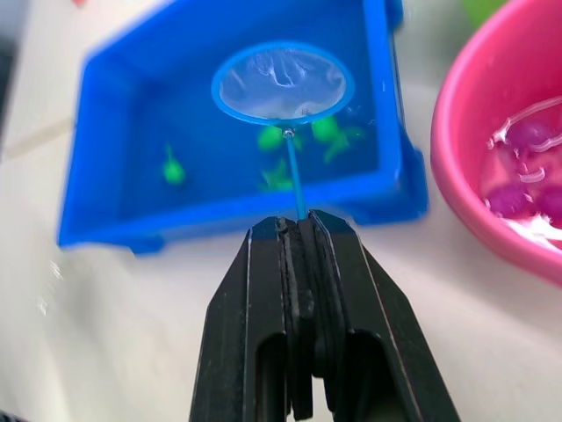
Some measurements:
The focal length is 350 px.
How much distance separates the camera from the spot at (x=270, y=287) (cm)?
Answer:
6.2 cm
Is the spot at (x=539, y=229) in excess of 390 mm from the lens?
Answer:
Nope
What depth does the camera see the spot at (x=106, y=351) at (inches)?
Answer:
13.4 in
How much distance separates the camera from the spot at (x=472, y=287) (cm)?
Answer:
18.5 cm
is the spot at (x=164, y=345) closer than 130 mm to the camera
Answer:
Nope
